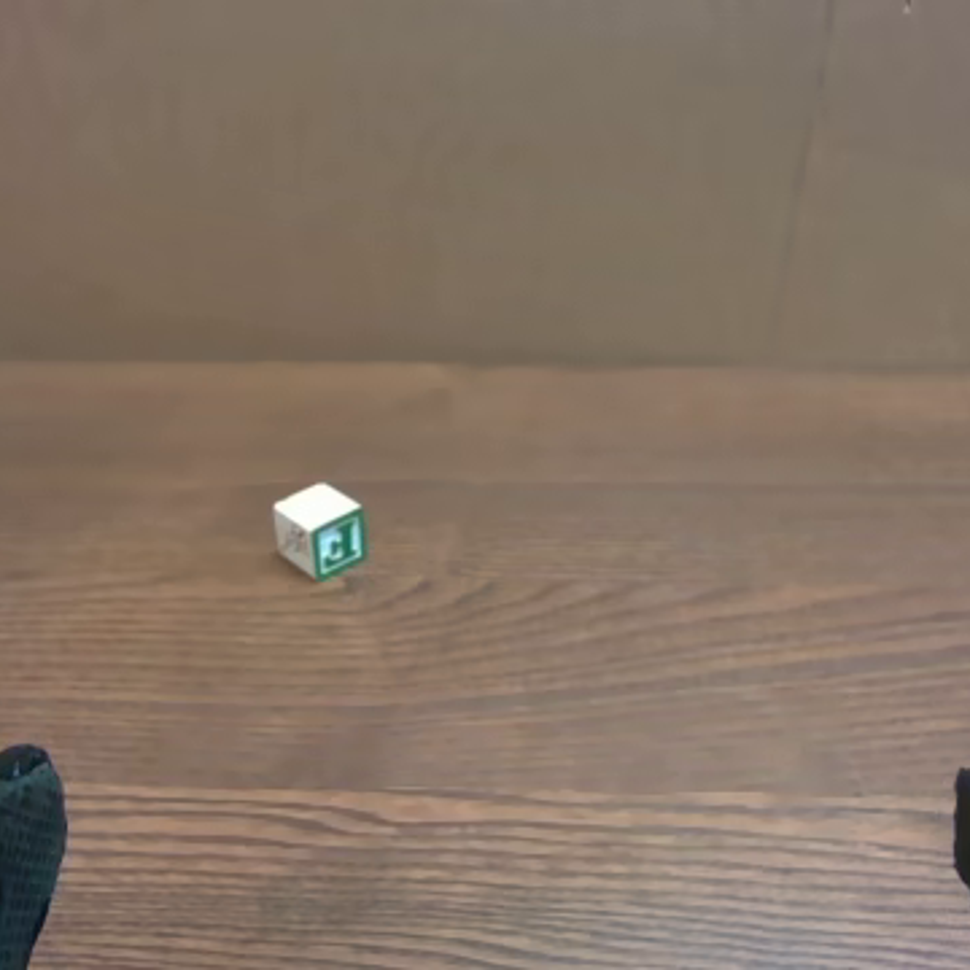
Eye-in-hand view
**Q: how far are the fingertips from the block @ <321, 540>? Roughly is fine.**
Something like 30cm.

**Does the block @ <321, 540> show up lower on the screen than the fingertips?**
No.

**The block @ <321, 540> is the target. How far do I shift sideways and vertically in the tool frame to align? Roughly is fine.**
The gripper should go 8cm to the left and 12cm down.

